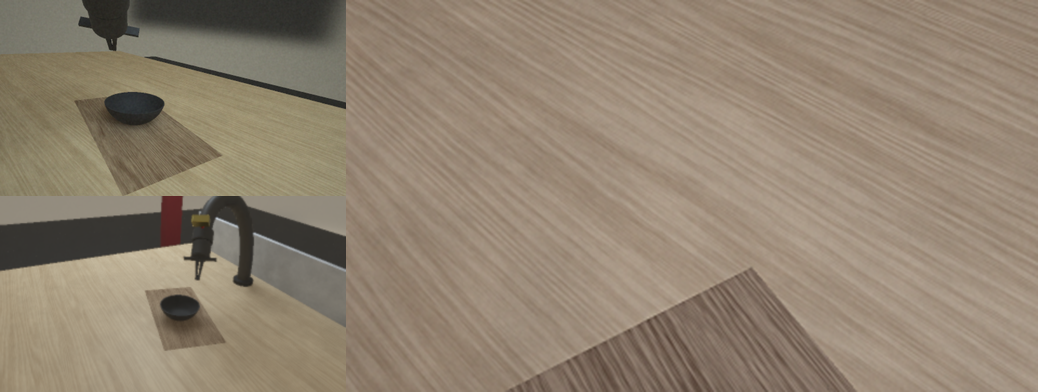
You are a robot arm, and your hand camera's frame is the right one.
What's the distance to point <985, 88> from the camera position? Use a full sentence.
The depth of point <985, 88> is 503 mm.
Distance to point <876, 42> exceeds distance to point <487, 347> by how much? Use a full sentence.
The range offset of point <876, 42> beyond point <487, 347> is 175 mm.
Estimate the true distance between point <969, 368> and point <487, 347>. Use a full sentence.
The estimated distance from point <487, 347> to point <969, 368> is 248 mm.
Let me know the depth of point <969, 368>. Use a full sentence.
The range from the camera to point <969, 368> is 356 mm.
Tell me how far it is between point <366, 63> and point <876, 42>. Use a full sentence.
The vector from point <366, 63> to point <876, 42> has a length of 395 mm.
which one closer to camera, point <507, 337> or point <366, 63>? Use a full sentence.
Looking at point <507, 337> and point <366, 63>, what sits nearer the lens is point <507, 337>.
